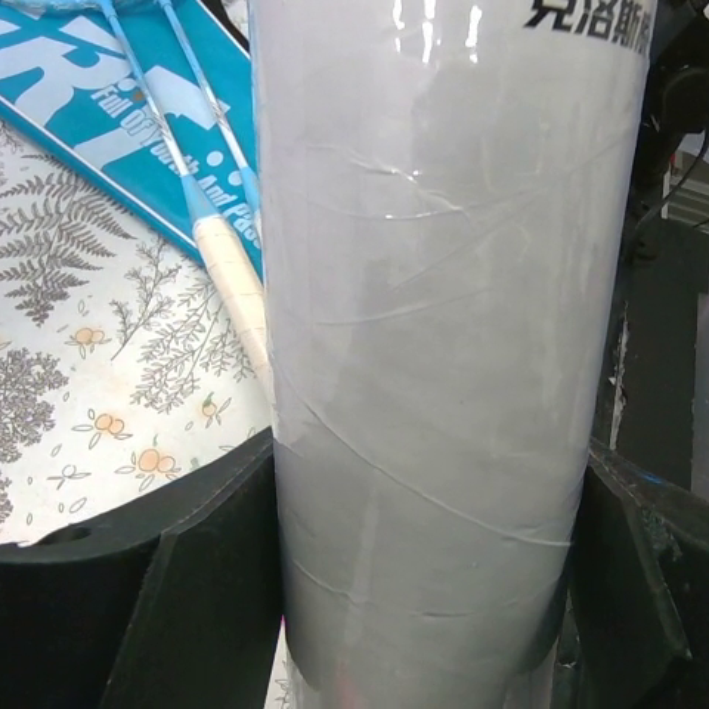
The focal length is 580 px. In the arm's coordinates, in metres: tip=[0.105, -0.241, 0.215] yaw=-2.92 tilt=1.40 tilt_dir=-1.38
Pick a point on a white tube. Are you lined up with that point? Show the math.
White tube: at (448, 144)
Going straight down, the gripper lands at: (429, 429)
Gap right in the image ≈ -0.012 m, ignoring height (the point only appears right of the landing spot because of the viewpoint)
Gap up in the image ≈ 0.000 m
Image right, in the arm's axes = (cos(yaw), sin(yaw)) = (cos(-2.92), sin(-2.92)) = (-0.976, -0.220)
Image up, in the arm's axes = (-sin(yaw), cos(yaw)) = (0.220, -0.976)
Move = gap right · image right + gap up · image up = -0.012 · (-0.976, -0.220) + 0.000 · (0.220, -0.976) = (0.012, 0.003) m
Goal = tip + move = (0.105, -0.241) + (0.012, 0.003) = (0.117, -0.238) m
Distance to move = √(0.012² + 0.003²) = 0.012 m
Lined up (within 0.02 m)? 0.012 < 0.02, so yes
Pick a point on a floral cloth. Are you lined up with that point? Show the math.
Floral cloth: at (115, 383)
Going straight down, the gripper lands at: (429, 429)
Gap right in the image ≈ -0.160 m
Gap up in the image ≈ 0.099 m
Image right, in the arm's axes = (cos(yaw), sin(yaw)) = (cos(-2.92), sin(-2.92)) = (-0.976, -0.220)
Image up, in the arm's axes = (-sin(yaw), cos(yaw)) = (0.220, -0.976)
Move = gap right · image right + gap up · image up = -0.160 · (-0.976, -0.220) + 0.099 · (0.220, -0.976) = (0.178, -0.061) m
Goal = tip + move = (0.105, -0.241) + (0.178, -0.061) = (0.283, -0.302) m
Distance to move = √(0.178² + (-0.061)²) = 0.188 m
Lined up (within 0.02 m)? 0.188 ≥ 0.02, so no
